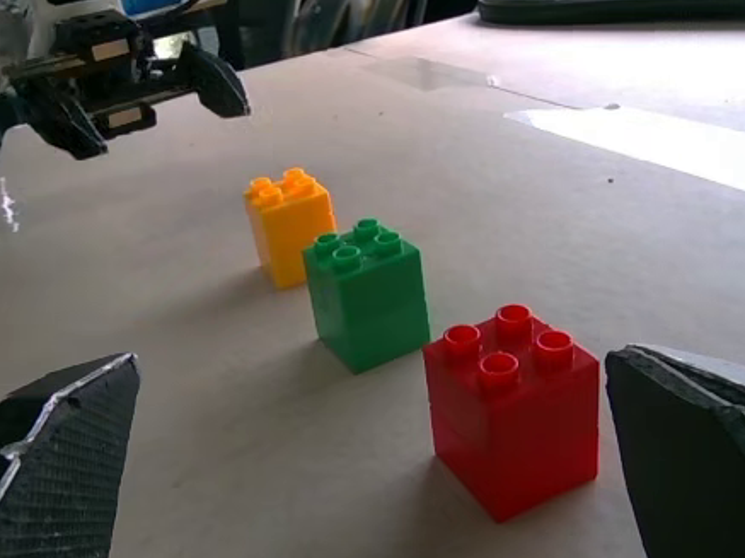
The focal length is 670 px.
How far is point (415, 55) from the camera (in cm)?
67.7
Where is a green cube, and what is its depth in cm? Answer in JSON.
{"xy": [367, 289], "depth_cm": 21.8}
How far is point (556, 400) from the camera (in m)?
0.152
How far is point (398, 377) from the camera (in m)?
0.223
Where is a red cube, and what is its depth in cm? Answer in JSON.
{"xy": [515, 391], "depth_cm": 15.1}
